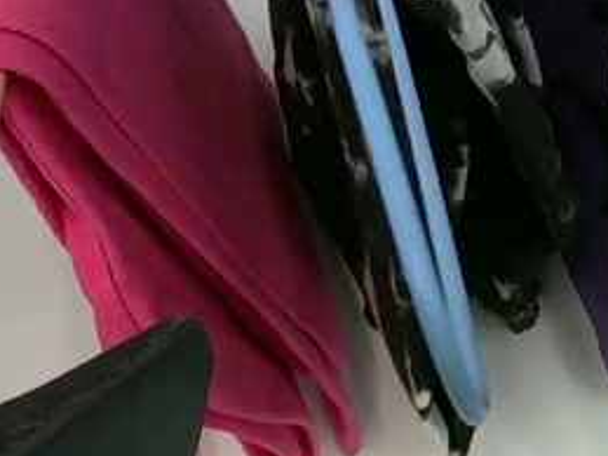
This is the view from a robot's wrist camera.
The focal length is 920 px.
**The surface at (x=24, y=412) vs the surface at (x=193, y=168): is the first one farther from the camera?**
no

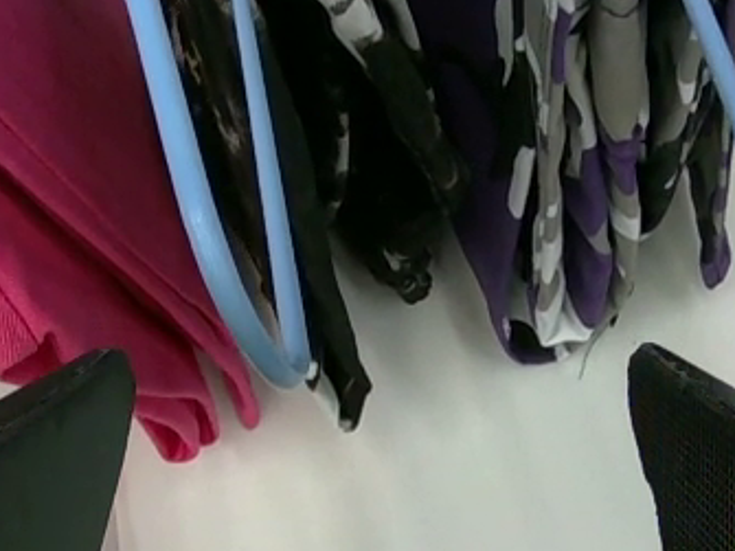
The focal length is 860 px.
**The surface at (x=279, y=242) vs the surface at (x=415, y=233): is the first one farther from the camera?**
no

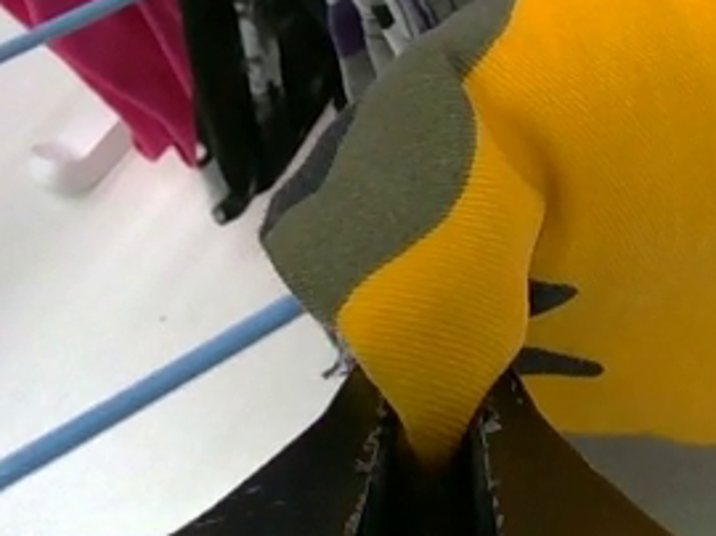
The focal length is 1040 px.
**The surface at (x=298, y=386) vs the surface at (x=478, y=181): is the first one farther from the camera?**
yes

